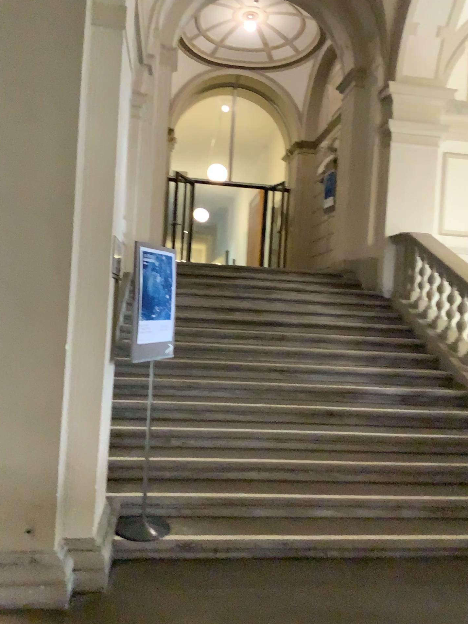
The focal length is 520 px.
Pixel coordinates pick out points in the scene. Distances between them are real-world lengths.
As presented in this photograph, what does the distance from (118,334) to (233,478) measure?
146cm

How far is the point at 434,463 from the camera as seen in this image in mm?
4215

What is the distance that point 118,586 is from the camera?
9.55 ft

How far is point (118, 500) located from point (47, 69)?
2.70m

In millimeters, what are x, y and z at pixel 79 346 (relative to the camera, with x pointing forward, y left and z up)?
(2884, 857, -190)

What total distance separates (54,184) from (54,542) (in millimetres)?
1879

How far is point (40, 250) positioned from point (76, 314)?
0.40 metres

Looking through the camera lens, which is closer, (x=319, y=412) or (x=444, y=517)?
(x=444, y=517)

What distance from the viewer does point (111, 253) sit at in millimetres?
3006

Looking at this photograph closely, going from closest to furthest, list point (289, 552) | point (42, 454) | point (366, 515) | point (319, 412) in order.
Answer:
point (42, 454), point (289, 552), point (366, 515), point (319, 412)

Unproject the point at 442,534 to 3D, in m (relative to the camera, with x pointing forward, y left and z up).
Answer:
(3.56, -1.41, -1.51)

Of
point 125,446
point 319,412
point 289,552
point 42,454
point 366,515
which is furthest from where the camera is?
point 319,412

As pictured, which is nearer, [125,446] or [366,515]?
[366,515]

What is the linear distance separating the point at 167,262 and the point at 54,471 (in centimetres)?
144

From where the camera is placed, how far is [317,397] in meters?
4.90

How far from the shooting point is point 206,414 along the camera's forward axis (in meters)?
4.45

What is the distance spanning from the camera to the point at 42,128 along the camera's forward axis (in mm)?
2702

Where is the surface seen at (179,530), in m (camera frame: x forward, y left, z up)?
(3.36, 0.35, -1.40)

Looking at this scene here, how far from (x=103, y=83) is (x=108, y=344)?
4.84ft

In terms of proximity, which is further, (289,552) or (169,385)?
(169,385)

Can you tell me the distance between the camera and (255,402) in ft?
15.4

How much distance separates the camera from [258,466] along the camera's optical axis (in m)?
3.98

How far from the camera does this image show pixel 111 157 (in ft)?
9.68
